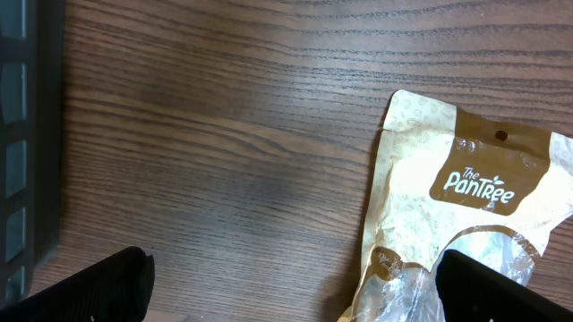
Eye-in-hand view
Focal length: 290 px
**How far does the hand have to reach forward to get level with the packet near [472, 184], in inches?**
3.8 inches

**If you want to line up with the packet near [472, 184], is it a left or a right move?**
right

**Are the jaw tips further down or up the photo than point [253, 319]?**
up

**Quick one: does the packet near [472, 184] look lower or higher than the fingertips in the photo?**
higher

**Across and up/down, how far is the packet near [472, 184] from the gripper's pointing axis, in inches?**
4.9 inches to the right, then 1.0 inches down

